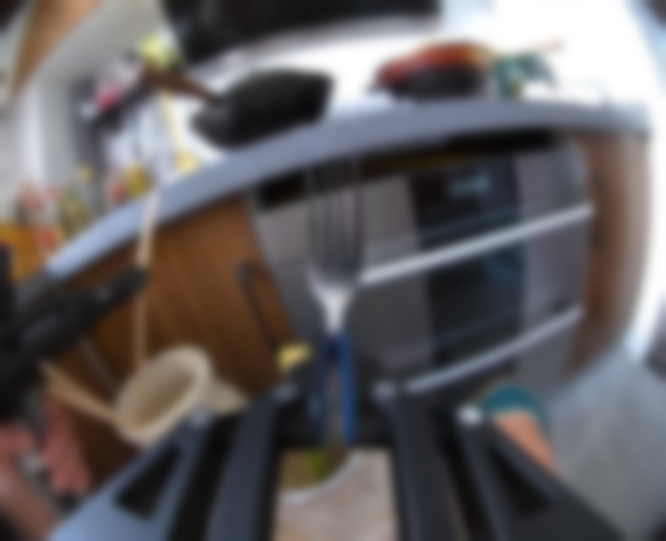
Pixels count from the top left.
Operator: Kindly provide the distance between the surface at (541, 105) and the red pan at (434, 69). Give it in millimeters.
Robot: 267
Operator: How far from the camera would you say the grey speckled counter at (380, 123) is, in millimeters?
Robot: 279
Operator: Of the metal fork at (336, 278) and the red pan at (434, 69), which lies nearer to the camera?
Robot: metal fork
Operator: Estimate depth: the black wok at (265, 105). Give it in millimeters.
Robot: 451
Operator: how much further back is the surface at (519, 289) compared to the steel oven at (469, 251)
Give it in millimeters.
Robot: 80
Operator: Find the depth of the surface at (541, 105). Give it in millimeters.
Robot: 266
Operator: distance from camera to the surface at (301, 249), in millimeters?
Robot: 355
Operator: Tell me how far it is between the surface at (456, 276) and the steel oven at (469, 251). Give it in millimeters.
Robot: 71
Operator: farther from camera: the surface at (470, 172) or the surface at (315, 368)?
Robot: surface at (470, 172)
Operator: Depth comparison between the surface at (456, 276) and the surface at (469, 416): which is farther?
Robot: surface at (456, 276)
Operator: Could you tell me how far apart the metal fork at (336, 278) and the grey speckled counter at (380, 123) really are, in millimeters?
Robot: 235
